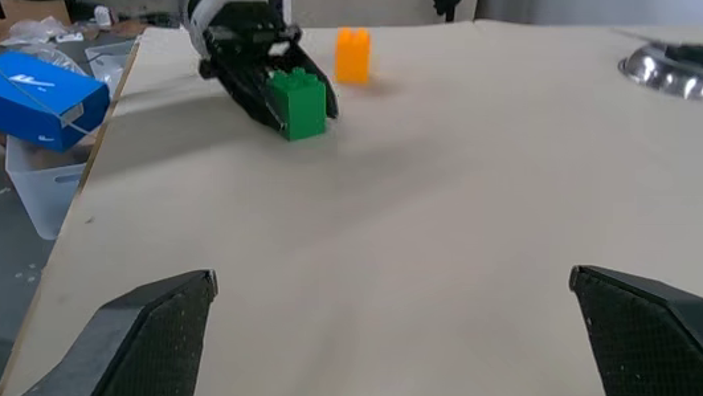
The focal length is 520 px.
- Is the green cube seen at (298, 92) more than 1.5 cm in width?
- yes
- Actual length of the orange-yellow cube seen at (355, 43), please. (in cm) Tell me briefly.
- Around 4.5 cm, longest side.
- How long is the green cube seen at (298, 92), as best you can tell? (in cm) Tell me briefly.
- 4.9 cm, roughly.
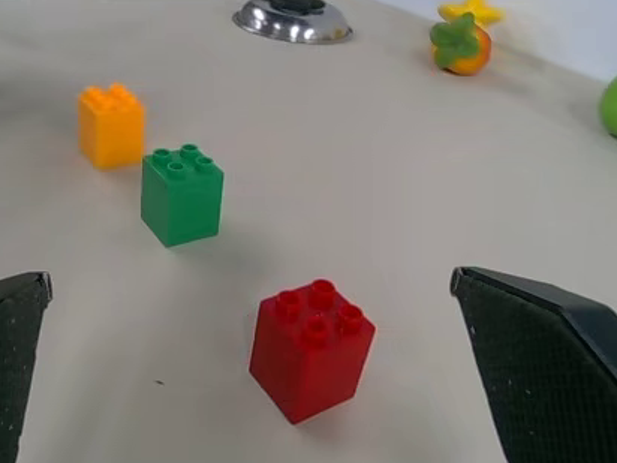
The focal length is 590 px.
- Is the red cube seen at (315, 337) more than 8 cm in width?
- no
